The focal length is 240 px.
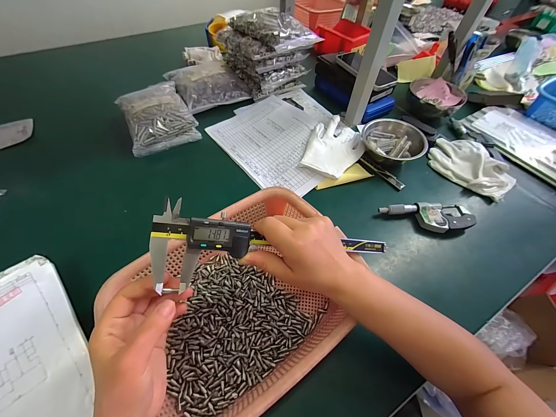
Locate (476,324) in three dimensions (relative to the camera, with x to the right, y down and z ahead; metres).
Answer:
(0.276, 0.162, 0.330)

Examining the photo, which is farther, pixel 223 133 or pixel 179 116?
pixel 223 133

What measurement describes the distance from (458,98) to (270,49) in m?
0.500

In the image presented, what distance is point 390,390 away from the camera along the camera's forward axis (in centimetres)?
32.9

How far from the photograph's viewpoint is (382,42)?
43.7 cm

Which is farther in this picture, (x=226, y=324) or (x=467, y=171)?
(x=467, y=171)

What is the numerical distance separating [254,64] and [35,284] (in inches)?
23.96

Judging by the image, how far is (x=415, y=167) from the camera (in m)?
0.527

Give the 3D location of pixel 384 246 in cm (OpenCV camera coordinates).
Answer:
(14.6, 5.1, 32.5)

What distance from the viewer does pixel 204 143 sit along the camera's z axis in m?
0.547

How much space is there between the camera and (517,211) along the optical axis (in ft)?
1.501

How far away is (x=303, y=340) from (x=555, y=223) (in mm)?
516

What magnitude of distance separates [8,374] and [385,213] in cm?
55.8

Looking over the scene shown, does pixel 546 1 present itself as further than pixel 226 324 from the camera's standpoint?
Yes

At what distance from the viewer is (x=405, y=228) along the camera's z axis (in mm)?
433

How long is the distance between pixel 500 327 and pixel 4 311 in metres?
1.067

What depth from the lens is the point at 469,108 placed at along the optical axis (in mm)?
675

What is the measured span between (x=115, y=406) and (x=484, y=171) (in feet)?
2.154

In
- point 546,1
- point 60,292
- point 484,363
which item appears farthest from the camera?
point 546,1

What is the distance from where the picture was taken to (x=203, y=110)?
0.610 metres

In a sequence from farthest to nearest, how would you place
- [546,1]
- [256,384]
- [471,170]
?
[546,1] > [471,170] > [256,384]

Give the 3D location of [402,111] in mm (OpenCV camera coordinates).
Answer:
(342, -266, 652)

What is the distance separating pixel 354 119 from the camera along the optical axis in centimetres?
57.9
